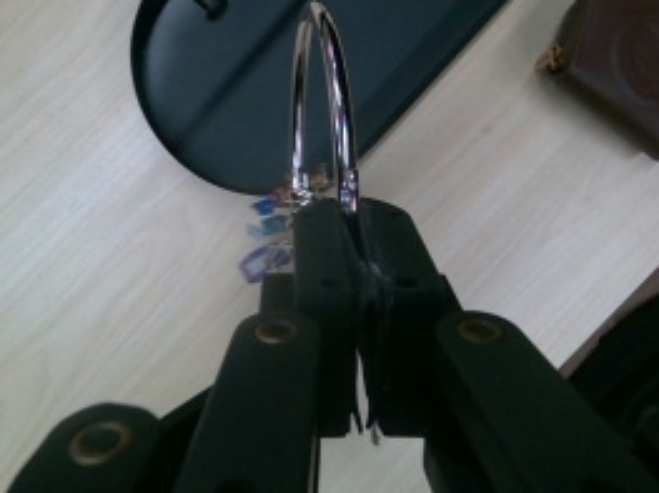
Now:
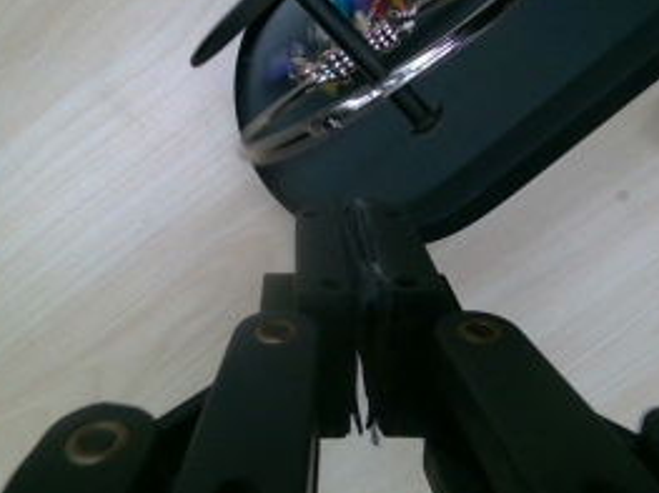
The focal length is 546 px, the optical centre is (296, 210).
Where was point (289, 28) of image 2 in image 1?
[178, 23]
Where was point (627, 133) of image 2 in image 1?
[480, 76]
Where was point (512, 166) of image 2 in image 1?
[387, 116]
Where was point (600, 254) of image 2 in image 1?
[477, 183]
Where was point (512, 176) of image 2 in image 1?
[389, 124]
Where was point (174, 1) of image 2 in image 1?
[74, 10]
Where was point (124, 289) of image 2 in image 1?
[60, 272]
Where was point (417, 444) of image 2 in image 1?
hidden
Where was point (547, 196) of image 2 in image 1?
[422, 138]
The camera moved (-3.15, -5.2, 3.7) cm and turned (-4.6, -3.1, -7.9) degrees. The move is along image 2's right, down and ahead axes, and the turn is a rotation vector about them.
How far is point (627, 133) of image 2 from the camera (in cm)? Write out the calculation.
Match in image 1: (480, 76)
Lens distortion: small
Corrected for the turn = (480, 76) rotated by (4.6, 3.1, 7.9) degrees = (539, 55)
Shift in x = 539 - 627 = -88 px
Pixels from centre = 539 - 296 = 243 px
Depth = (focal length · move right - pixels from centre · move ahead) / shift = (546 · (-3.15) - 243 · 3.7) / (-88) = (-1719.9 - 899.1) / (-88) = -2619 / (-88) = 29.8 cm
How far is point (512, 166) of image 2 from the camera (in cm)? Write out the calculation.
Match in image 1: (387, 116)
Lens distortion: small
Corrected for the turn = (387, 116) rotated by (4.6, 3.1, 7.9) degrees = (435, 85)
Shift in y = 85 - 166 = -81 px
Pixels from centre = 85 - 210 = -125 px
Depth = (focal length · move down - pixels from centre · move ahead) / shift = (546 · (-5.2) - (-125) · 3.7) / (-81) = (-2839.2 - (-462.5)) / (-81) = -2376.7 / (-81) = 29.3 cm
